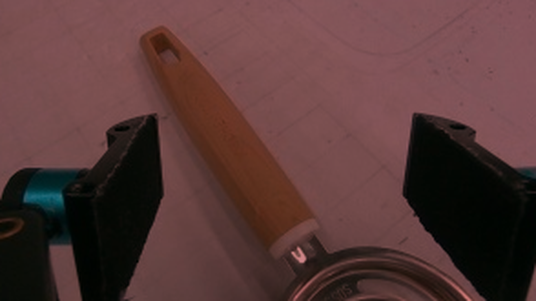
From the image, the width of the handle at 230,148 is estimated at 0.022 meters.
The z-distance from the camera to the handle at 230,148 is 0.150 meters.
